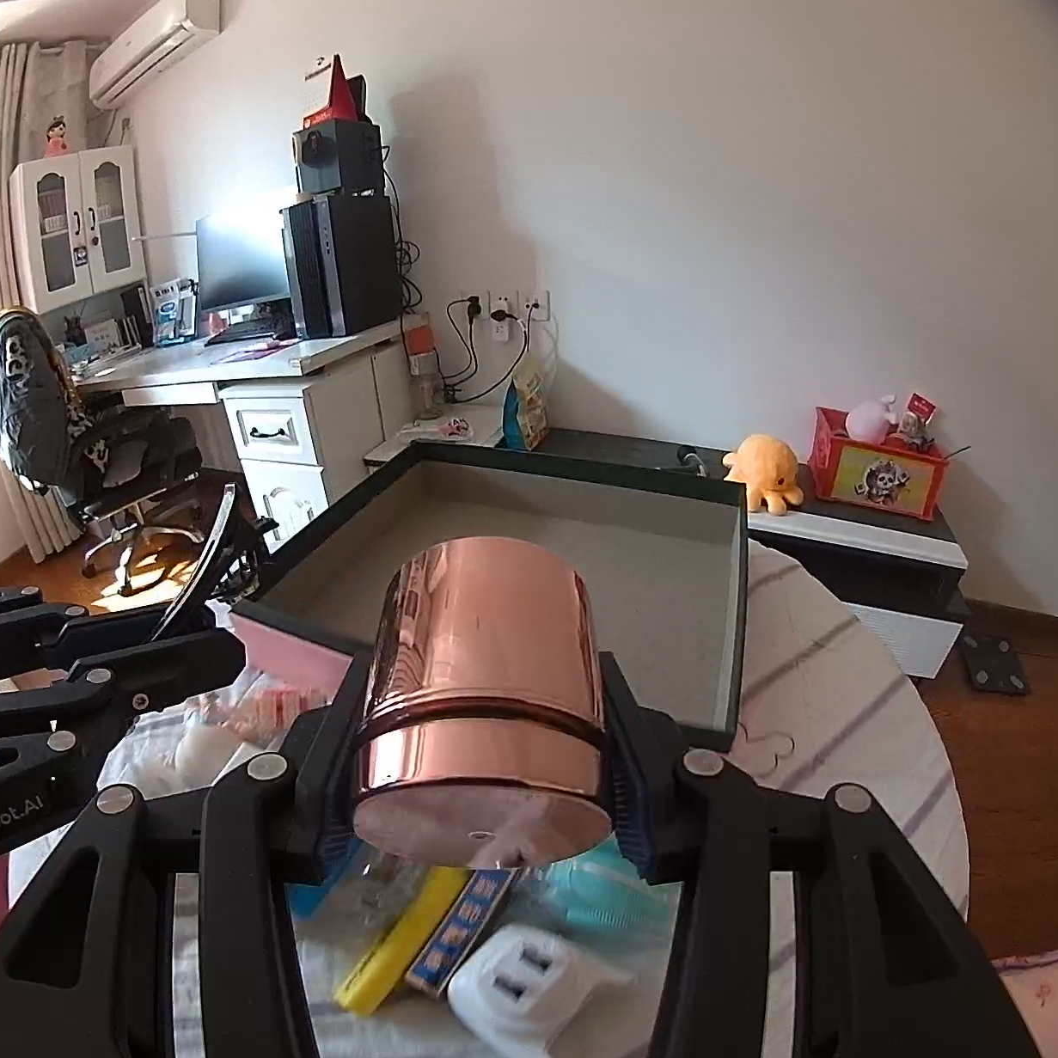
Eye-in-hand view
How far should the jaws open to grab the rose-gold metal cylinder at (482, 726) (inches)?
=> Around 1.7 in.
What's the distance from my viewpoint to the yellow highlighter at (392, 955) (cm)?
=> Around 15.0 cm.
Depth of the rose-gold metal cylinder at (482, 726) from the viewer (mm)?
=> Around 78 mm.
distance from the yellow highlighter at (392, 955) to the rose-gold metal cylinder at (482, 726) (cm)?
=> Around 15.0 cm.
